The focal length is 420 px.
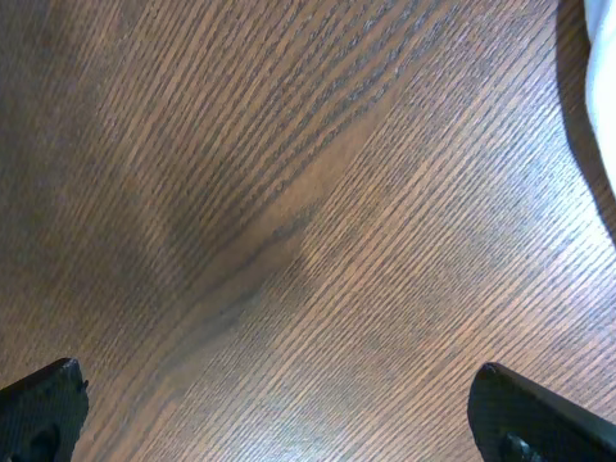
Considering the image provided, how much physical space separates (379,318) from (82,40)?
0.147 metres

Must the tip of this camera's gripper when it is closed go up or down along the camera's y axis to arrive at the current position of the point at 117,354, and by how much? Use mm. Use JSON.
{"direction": "down", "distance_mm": 19}

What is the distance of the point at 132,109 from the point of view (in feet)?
0.476

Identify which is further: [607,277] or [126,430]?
[126,430]

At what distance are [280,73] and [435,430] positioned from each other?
0.150m

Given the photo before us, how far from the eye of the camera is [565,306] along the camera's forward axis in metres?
0.153

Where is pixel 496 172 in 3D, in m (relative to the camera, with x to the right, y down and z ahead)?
(0.062, -0.019, 0.142)

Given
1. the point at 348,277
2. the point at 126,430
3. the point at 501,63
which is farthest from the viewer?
the point at 126,430

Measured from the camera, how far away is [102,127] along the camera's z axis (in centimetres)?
14.8

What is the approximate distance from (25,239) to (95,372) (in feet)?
0.214

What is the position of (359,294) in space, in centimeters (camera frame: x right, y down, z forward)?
(1.9, 2.4, 15.8)

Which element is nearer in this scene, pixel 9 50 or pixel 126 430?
pixel 9 50

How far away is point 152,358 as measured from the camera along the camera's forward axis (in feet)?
0.567

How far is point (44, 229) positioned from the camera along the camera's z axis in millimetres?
160

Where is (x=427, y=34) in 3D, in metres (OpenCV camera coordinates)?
(0.037, -0.062, 0.132)

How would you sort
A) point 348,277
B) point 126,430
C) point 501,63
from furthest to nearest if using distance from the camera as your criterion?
point 126,430 > point 348,277 > point 501,63

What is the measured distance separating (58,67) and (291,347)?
13.6cm

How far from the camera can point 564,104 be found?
13.6 centimetres

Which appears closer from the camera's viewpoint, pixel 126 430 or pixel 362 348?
pixel 362 348

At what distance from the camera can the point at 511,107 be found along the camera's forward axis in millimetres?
137

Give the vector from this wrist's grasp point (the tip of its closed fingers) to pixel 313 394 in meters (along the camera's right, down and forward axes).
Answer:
(0.009, 0.033, 0.077)

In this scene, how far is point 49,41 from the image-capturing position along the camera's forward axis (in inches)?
5.53

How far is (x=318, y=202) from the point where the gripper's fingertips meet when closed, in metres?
0.072

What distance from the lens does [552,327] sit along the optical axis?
156mm

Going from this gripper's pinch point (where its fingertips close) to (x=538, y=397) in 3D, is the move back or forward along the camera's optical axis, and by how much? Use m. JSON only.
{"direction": "back", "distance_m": 0.018}

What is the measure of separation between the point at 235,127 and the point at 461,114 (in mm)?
75
